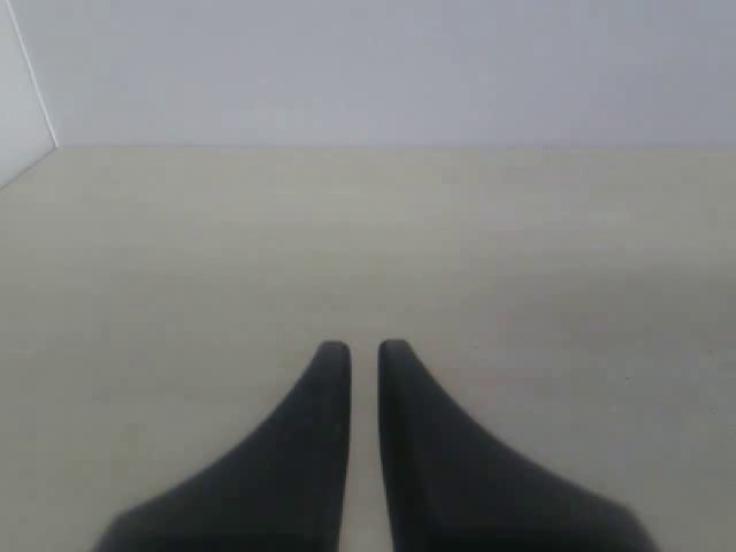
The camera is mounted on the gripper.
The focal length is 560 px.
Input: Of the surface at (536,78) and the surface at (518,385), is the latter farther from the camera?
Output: no
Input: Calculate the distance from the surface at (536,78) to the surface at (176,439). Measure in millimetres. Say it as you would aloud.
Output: five hundred seven millimetres
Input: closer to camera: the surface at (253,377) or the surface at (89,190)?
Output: the surface at (253,377)
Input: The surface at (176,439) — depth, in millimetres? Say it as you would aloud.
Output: three hundred thirty millimetres
